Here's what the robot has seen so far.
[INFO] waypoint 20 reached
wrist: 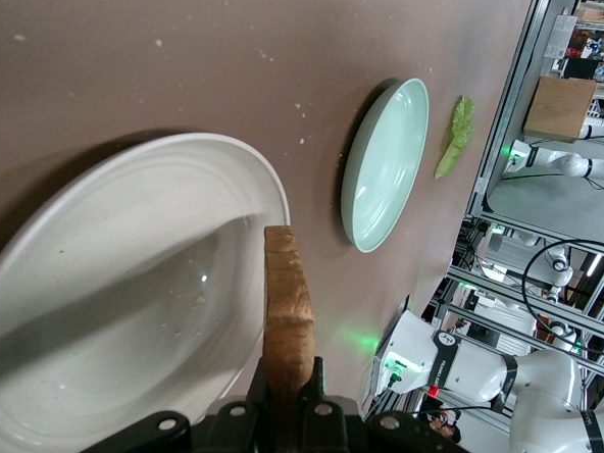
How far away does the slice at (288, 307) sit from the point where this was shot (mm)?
Around 156mm.

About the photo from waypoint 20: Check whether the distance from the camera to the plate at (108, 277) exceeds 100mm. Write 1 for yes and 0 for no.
1

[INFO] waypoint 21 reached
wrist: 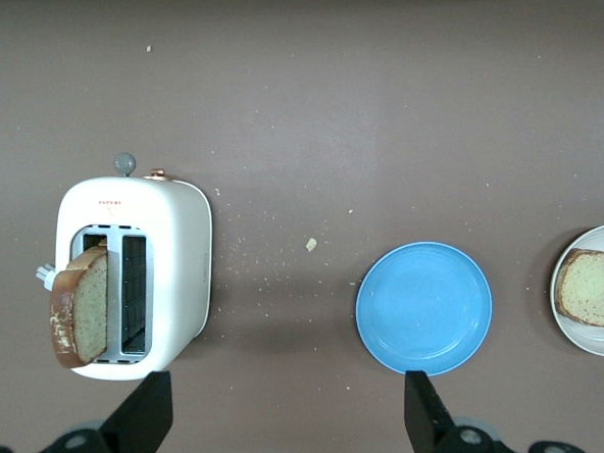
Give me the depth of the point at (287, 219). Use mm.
577mm or so.

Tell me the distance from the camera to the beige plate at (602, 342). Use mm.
Around 572mm.

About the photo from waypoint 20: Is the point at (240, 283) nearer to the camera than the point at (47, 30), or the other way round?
The point at (47, 30) sits closer.

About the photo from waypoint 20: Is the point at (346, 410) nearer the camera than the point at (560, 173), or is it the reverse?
the point at (346, 410)

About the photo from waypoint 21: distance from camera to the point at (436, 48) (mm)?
Somewhere near 559mm.

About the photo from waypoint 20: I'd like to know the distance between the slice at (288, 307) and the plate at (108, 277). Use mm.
Somewhere around 94mm.

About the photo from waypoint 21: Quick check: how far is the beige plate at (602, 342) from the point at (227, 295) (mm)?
Straight line: 566mm.

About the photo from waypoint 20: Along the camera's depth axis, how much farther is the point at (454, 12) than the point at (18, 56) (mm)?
Just about 398mm.

